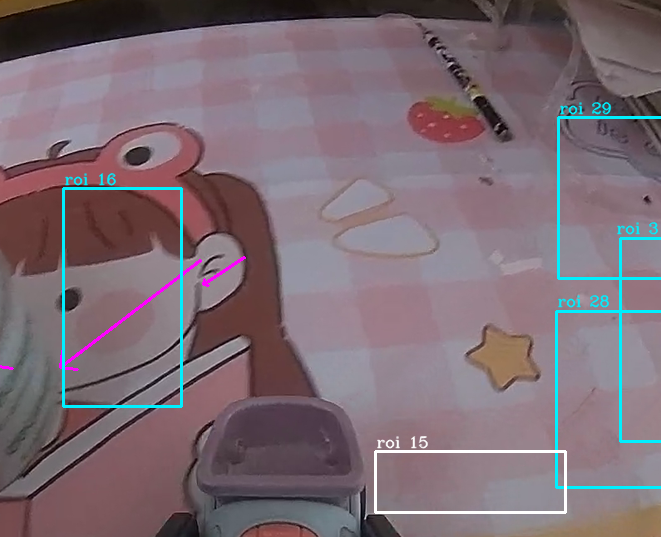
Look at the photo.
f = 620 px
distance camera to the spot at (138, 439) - 180 millimetres.
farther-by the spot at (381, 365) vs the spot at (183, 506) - 36 millimetres.
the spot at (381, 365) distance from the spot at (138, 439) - 82 millimetres.
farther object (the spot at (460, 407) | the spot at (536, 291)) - The spot at (536, 291).
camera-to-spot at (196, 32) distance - 365 millimetres.
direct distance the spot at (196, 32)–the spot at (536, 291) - 262 millimetres.
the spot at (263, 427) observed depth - 129 millimetres.
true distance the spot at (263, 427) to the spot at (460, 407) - 85 millimetres.
